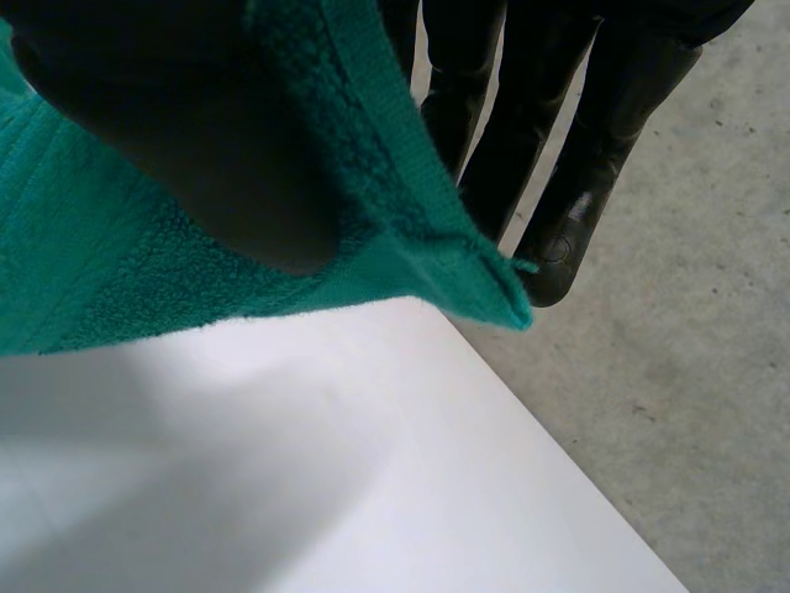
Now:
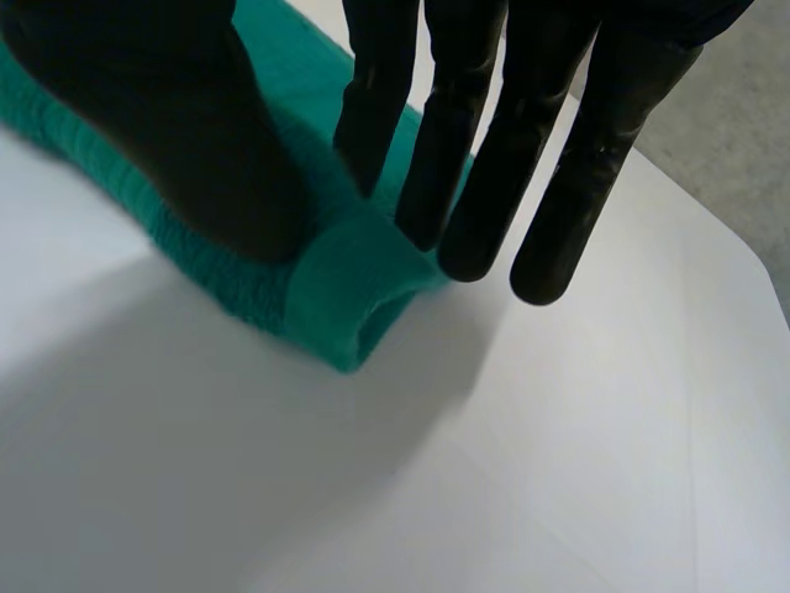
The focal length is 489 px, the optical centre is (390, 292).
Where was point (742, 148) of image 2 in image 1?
[693, 515]
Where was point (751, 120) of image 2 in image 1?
[699, 493]
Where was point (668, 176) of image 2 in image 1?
[628, 521]
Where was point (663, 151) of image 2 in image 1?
[624, 498]
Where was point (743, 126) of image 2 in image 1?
[693, 496]
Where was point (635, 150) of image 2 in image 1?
[599, 493]
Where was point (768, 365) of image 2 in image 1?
out of view
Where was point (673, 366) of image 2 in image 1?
out of view
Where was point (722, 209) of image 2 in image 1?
[678, 566]
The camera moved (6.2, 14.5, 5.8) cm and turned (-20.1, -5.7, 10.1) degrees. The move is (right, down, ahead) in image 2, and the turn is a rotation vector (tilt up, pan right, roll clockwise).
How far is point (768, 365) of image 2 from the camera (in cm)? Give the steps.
Match in image 1: out of view, so can't triangulate
Estimated depth ≈ 34.0 cm
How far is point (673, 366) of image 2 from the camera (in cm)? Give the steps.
Match in image 1: out of view, so can't triangulate
Estimated depth ≈ 24.8 cm
